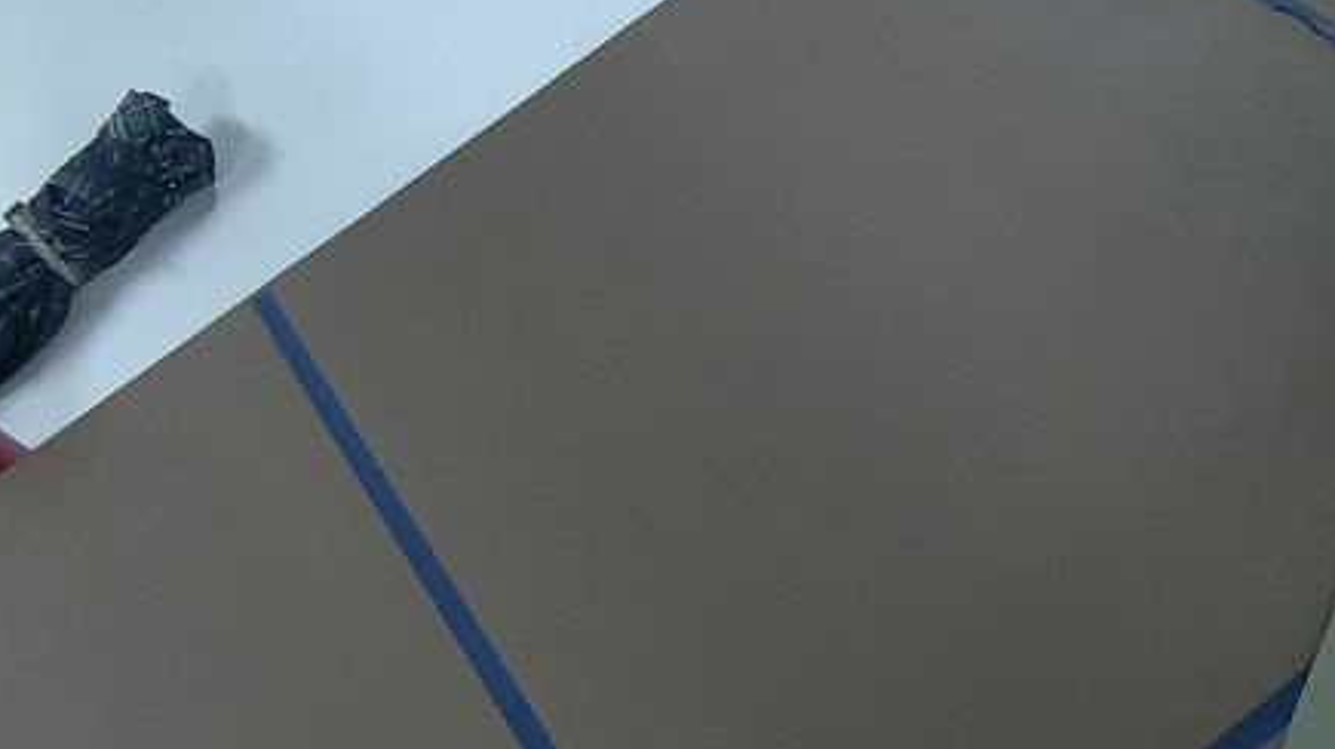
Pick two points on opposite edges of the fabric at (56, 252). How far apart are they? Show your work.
True size ≈ 5.2 cm
Endpoints: (12, 208), (83, 280)
Size in pixels = √((83 - 12)² + (280 - 208)²) = 101 px
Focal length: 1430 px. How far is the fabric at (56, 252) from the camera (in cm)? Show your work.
Depth = focal length × true size / size in pixels = 1430 × 5.2 / 101 = 73.6 cm
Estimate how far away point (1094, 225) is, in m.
0.539
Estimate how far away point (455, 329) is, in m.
0.591
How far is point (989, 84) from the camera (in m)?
0.582
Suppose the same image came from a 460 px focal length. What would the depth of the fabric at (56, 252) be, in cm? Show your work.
Depth = focal length × true size / size in pixels = 460 × 5.2 / 101 = 23.7 cm
